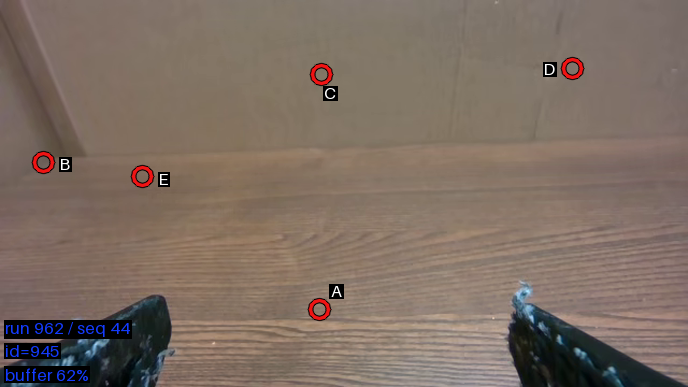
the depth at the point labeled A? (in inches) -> 12.2
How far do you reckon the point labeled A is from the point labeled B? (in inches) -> 25.0
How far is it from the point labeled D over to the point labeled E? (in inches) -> 28.0
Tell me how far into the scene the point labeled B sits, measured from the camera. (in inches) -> 24.7
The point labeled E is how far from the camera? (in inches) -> 22.1
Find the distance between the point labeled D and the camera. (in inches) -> 21.7
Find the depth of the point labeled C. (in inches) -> 22.4
